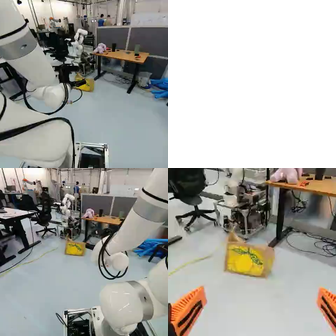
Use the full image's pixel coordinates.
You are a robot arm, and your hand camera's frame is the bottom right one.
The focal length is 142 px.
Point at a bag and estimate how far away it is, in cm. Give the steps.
Pixel: (248, 260)
Opposite edges: (226, 250), (274, 260)
Size in pixels = sqrt((274 - 226)**2 + (260 - 250)**2) = 49 px
Physical size ~ 43.6 cm
Distance = focal length * physical size / size in pixels = 142 * 43.6 / 49 = 126.4 cm
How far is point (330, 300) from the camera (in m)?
0.15
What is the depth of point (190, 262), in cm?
148.4
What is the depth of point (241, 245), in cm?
124.9
